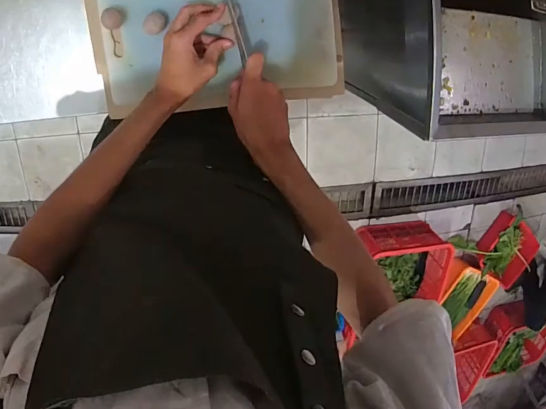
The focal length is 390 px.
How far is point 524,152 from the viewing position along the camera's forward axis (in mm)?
1718

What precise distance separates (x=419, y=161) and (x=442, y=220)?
38.1 centimetres

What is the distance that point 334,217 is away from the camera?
50.0 centimetres

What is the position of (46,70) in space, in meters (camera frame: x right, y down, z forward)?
(-0.353, -0.212, 0.515)

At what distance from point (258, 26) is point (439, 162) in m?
1.39

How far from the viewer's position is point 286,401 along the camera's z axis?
0.23 meters

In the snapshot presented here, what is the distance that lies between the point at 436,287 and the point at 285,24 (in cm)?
157.1

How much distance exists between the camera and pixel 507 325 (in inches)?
78.39

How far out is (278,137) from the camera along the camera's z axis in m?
0.50

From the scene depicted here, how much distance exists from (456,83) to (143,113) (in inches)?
23.33

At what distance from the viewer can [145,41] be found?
514mm

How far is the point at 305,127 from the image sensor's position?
152.8 cm

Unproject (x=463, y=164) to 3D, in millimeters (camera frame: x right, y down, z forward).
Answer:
(917, -153, 1690)

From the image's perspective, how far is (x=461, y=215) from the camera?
1858 mm

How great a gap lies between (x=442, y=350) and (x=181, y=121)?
0.49m

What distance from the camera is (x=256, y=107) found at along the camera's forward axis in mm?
498

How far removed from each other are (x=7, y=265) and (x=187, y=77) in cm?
32.2

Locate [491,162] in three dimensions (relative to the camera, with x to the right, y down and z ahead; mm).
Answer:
(1093, -159, 1689)
